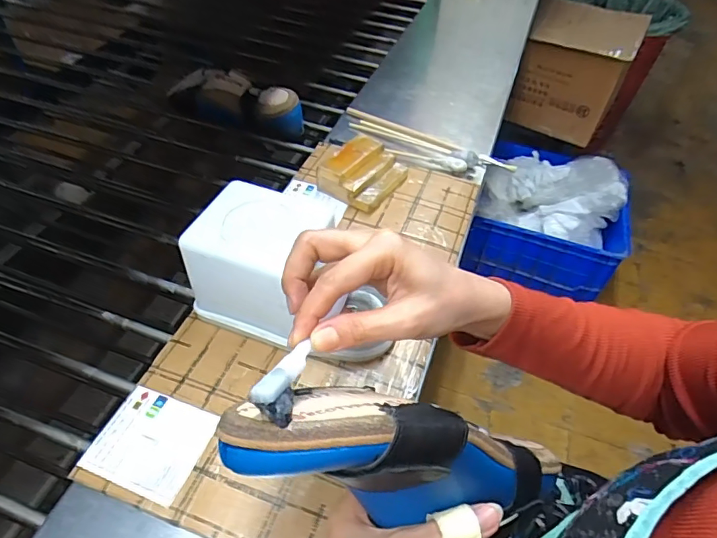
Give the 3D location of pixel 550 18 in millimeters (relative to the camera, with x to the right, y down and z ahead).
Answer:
(563, -732, 1420)

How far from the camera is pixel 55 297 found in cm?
54.4

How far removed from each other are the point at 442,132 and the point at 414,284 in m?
0.552

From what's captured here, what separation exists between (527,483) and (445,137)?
574 mm

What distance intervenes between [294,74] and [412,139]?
373mm

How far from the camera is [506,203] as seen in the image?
4.694 ft

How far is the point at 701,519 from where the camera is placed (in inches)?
7.46

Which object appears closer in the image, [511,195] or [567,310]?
[567,310]

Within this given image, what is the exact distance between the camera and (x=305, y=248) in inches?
11.19

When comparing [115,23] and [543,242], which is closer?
[115,23]

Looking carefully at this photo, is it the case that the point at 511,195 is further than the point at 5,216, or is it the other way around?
the point at 511,195

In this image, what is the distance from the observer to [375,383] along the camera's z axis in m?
0.434

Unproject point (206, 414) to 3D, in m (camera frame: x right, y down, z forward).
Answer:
(-0.129, 0.123, 0.402)

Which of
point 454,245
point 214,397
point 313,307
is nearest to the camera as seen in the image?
point 313,307

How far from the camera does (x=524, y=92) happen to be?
4.873 ft

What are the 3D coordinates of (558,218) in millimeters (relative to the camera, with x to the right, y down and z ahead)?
(571, -143, 1369)

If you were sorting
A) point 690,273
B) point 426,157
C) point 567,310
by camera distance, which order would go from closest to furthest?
1. point 567,310
2. point 426,157
3. point 690,273

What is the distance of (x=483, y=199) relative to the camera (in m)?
1.408

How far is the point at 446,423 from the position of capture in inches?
9.79

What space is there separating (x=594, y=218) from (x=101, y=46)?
4.301 feet

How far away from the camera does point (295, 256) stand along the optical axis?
28.4 centimetres

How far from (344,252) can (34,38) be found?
3.665 feet

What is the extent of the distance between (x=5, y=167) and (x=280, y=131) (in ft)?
1.688
